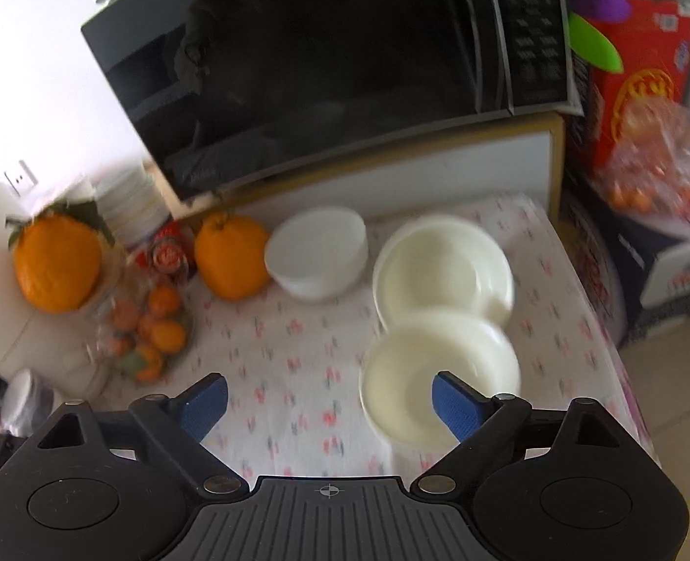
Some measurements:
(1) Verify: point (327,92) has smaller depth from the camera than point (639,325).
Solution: Yes
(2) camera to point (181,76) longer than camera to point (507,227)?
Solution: No
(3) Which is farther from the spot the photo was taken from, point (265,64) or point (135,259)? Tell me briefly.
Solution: Point (135,259) is further.
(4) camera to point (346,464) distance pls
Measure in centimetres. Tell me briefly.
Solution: 26.5 cm.
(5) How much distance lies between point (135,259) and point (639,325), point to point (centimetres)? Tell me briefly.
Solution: Roughly 76.9 cm in a straight line.
